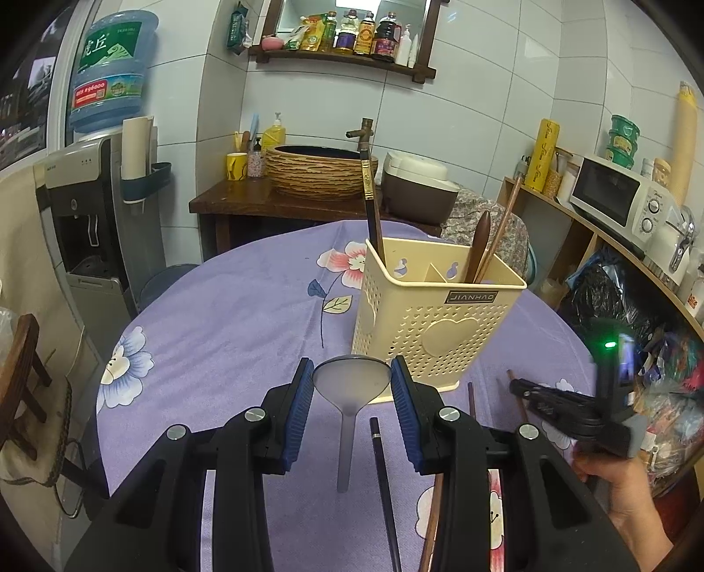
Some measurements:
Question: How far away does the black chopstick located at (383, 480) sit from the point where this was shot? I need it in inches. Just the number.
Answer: 7.8

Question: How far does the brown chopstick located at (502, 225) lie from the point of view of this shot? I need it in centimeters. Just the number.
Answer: 24.8

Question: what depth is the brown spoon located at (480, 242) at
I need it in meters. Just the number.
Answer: 0.244

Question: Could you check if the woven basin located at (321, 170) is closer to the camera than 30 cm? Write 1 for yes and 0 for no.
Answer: 0

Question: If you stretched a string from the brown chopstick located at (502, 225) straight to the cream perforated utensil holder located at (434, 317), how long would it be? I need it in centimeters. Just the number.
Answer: 13.9

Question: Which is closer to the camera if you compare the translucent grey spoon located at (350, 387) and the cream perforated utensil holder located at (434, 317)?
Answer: translucent grey spoon

